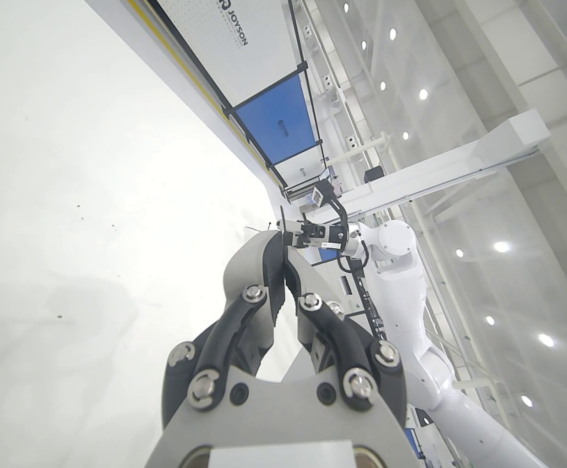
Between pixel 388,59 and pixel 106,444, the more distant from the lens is pixel 388,59.
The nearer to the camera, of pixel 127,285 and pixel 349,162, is pixel 127,285.
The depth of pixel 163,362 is 7.6 inches.
